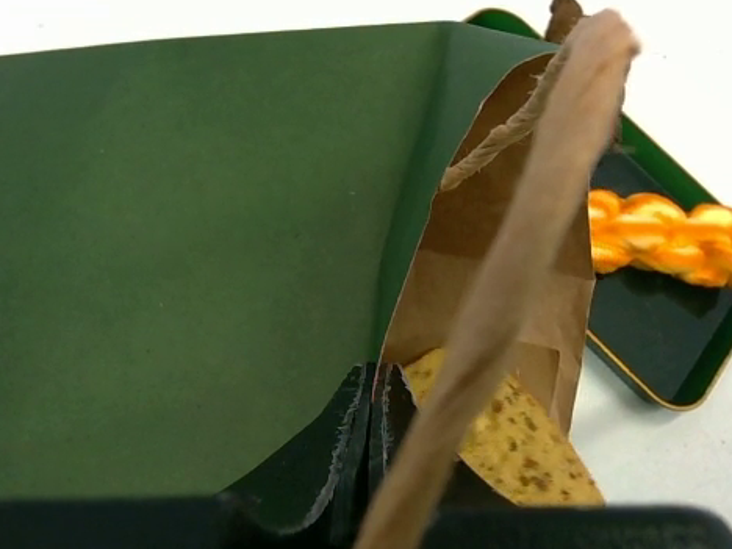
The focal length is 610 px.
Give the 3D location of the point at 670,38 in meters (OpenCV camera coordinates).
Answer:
(0.293, -0.228, 0.560)

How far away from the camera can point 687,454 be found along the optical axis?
388 mm

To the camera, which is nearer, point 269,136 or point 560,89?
point 560,89

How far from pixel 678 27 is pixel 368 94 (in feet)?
1.73

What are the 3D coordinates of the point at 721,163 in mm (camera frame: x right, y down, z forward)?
(313, -98, 508)

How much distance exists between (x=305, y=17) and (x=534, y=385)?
35.4 cm

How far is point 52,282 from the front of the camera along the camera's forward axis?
0.684 feet

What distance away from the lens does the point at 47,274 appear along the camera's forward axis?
8.25 inches

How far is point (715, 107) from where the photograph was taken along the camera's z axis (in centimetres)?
53.7

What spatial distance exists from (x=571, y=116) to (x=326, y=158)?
0.307 feet

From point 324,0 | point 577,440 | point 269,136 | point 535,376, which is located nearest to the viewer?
point 269,136

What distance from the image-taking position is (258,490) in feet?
0.26

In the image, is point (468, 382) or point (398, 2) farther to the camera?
point (398, 2)

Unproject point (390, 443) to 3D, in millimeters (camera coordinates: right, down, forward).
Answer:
(4, 26, 95)

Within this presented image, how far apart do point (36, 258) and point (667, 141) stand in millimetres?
483

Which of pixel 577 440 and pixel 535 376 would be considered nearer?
pixel 535 376

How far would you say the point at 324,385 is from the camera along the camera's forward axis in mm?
167

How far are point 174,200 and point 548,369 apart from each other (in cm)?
14.7

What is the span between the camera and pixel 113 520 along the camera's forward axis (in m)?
0.03

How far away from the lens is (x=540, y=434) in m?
0.21

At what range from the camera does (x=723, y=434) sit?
0.40 meters

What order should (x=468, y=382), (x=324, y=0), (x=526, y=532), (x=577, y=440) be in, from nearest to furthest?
(x=526, y=532), (x=468, y=382), (x=577, y=440), (x=324, y=0)

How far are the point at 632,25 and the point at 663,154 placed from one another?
6.61 inches
